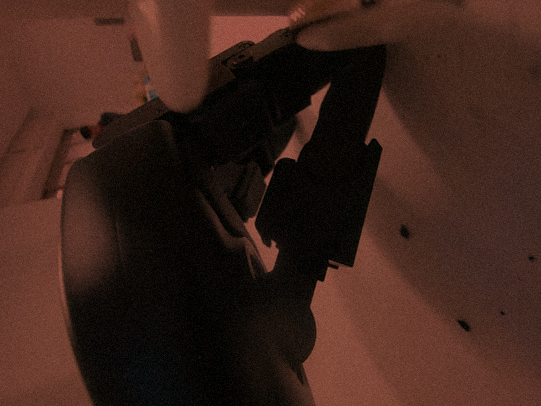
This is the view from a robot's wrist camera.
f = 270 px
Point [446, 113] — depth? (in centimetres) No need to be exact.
Approximately 8 centimetres.
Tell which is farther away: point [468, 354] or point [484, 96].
I think point [468, 354].
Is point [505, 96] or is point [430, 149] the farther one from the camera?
Point [430, 149], it's more distant.
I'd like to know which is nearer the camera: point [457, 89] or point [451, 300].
Going with point [457, 89].
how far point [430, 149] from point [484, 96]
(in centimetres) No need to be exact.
Close to 2 centimetres.
